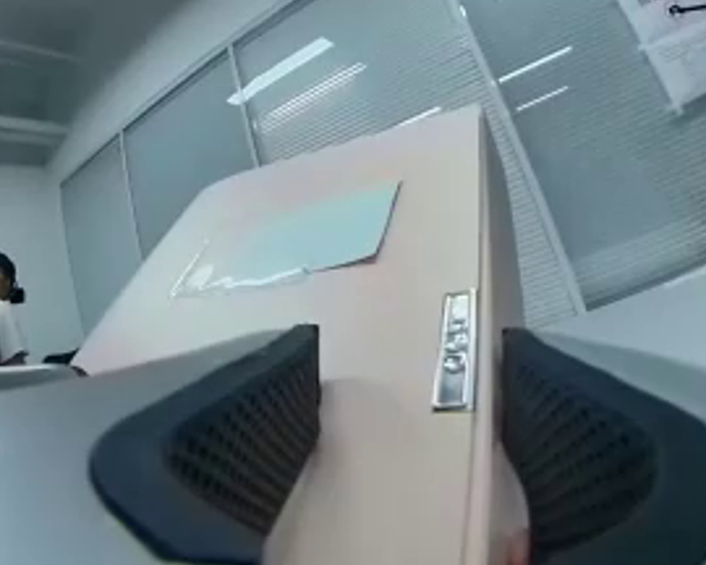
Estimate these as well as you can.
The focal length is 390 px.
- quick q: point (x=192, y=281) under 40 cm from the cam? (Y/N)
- Y
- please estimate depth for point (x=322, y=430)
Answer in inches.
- 5 in
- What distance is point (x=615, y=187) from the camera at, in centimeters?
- 103 cm
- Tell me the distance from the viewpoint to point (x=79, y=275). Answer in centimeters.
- 276 cm
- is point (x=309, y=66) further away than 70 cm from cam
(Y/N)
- Y
